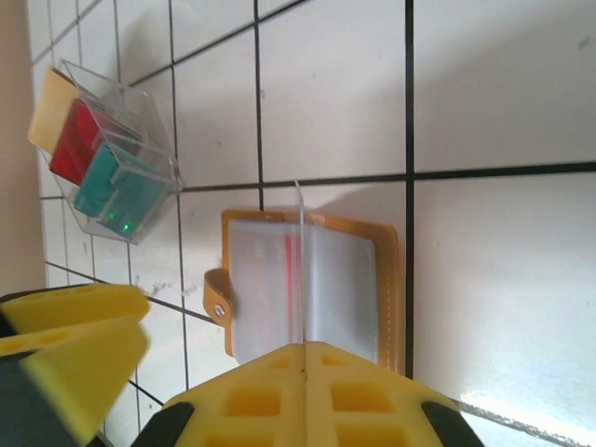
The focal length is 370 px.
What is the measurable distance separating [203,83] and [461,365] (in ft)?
0.79

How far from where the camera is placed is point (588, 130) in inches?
4.85

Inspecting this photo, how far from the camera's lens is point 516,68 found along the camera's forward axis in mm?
136

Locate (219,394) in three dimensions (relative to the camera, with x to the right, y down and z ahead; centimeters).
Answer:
(-1.4, 3.0, 6.7)

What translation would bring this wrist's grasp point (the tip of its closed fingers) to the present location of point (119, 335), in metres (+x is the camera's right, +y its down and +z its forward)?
(-0.068, 0.006, 0.042)

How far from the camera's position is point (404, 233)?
6.71 inches

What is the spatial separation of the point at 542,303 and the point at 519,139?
62mm

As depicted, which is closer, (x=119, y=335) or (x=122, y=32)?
(x=119, y=335)

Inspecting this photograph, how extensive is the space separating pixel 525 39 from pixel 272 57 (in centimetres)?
13.4

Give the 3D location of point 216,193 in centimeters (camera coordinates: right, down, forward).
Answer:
(-5.8, -2.5, 26.4)

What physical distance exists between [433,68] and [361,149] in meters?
0.05

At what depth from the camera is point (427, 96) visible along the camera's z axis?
0.520ft

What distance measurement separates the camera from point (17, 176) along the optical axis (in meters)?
0.59

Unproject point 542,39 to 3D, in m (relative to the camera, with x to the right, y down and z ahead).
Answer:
(0.087, -0.067, 0.130)

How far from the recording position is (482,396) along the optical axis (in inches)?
5.98

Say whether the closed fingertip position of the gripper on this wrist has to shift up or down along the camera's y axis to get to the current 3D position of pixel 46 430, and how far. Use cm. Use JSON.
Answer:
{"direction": "down", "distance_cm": 2.9}

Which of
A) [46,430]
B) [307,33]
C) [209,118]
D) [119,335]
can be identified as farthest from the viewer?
[209,118]

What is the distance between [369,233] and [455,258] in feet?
0.13

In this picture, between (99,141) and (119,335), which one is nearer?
(119,335)

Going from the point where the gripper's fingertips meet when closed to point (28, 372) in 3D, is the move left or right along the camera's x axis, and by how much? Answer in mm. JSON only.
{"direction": "left", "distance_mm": 84}

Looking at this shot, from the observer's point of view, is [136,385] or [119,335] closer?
[119,335]

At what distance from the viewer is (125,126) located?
28.4 centimetres

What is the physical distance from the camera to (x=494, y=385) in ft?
0.49

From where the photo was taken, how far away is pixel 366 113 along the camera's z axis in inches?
7.04

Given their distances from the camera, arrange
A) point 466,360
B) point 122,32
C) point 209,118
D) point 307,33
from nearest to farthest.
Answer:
1. point 466,360
2. point 307,33
3. point 209,118
4. point 122,32

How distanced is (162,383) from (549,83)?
1.183 feet

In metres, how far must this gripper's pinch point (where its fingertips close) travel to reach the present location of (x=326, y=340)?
0.10
